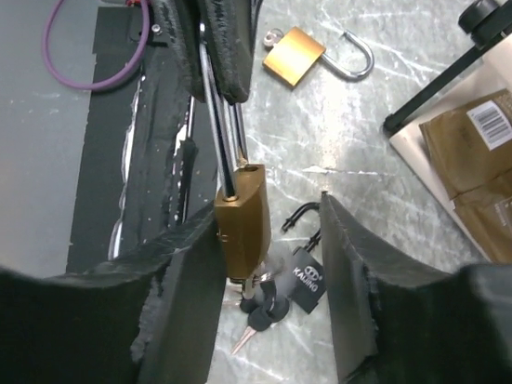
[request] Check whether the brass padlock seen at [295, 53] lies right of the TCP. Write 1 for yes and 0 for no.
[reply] 1
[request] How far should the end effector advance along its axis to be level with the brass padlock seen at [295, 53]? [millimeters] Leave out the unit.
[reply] 306
